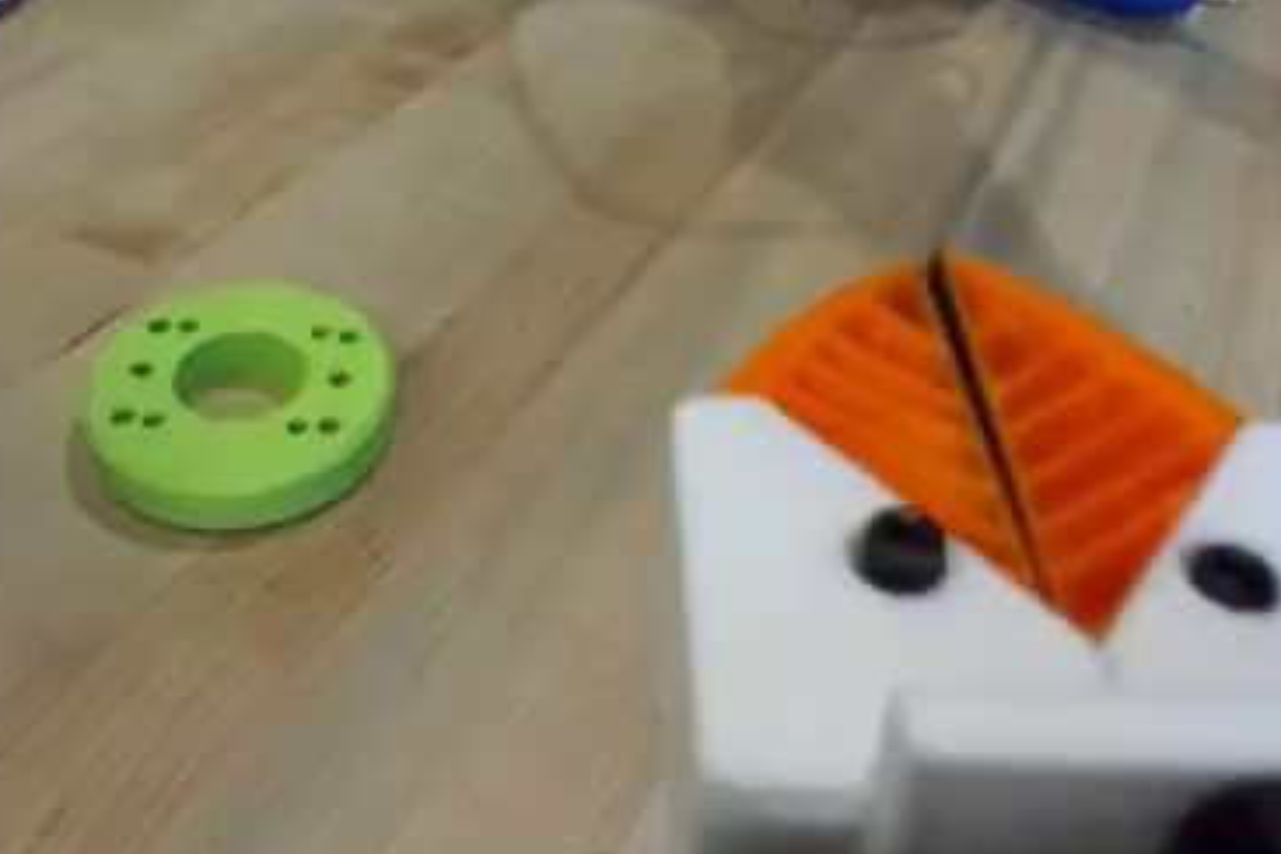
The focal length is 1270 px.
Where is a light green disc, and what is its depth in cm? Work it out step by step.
Pixel: (218, 463)
Edge pixels: (85, 406), (390, 406)
Size in the image = 390 − 85 = 305 px
Physical size ≈ 8.4 cm
Depth = focal length × physical size ÷ size in the image = 1270 × 8.4 ÷ 305 = 35.0 cm
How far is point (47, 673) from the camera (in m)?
0.313
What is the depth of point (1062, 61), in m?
0.609
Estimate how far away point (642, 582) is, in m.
0.348
